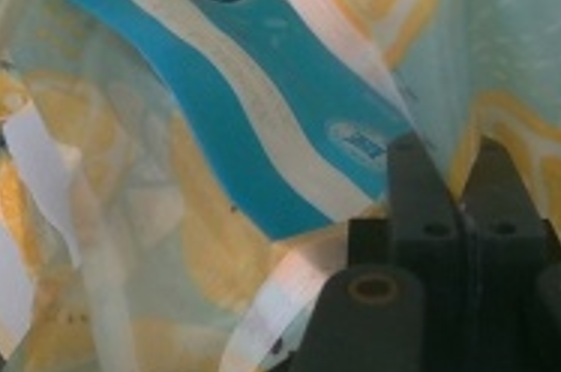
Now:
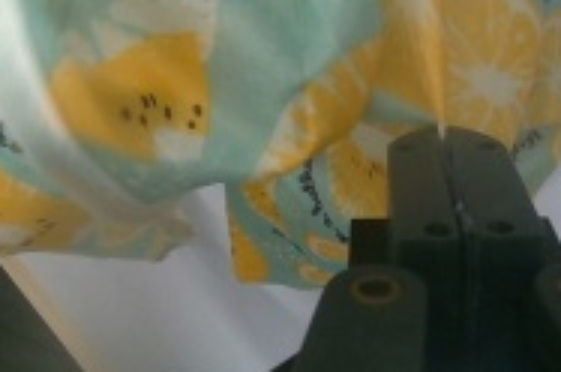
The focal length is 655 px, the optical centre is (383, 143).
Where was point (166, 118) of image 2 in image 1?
out of view
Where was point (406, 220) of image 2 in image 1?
on the gripper
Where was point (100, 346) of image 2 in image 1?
out of view
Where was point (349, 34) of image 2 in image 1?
hidden
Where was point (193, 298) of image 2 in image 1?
out of view
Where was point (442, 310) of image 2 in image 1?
on the gripper
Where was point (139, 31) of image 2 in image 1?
out of view
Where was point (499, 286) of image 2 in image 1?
on the gripper
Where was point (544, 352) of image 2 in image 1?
on the gripper
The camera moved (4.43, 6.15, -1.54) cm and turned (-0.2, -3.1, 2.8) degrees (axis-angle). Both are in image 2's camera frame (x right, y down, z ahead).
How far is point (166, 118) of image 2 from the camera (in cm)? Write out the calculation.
Match in image 1: out of view, so can't triangulate
Estimated depth ≈ 10.7 cm
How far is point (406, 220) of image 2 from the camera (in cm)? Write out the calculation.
Match in image 1: it moves with the camera, so can't triangulate
Estimated depth ≈ 8.7 cm
